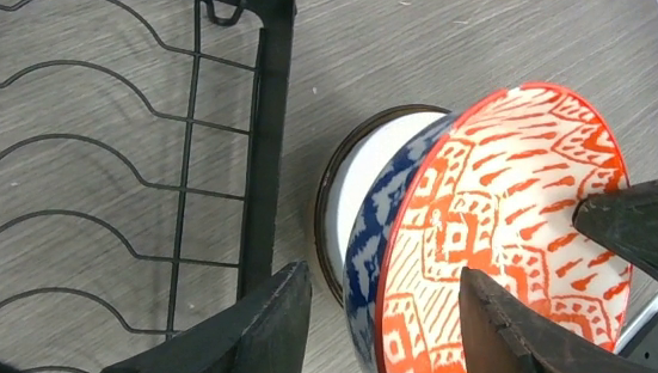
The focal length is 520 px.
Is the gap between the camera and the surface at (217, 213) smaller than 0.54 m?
Yes.

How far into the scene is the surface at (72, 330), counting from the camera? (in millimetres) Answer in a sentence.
Relative to the camera, the surface at (72, 330) sits at a depth of 252 mm.

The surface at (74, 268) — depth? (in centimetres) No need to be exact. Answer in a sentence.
Relative to the camera, the surface at (74, 268) sits at a depth of 26 cm.

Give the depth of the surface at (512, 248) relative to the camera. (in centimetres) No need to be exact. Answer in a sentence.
The surface at (512, 248) appears at a camera distance of 19 cm.

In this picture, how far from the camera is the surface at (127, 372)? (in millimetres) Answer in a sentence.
Relative to the camera, the surface at (127, 372) sits at a depth of 75 mm.

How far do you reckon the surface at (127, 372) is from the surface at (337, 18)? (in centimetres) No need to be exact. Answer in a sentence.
The segment joining the surface at (127, 372) and the surface at (337, 18) has a length of 30 cm.

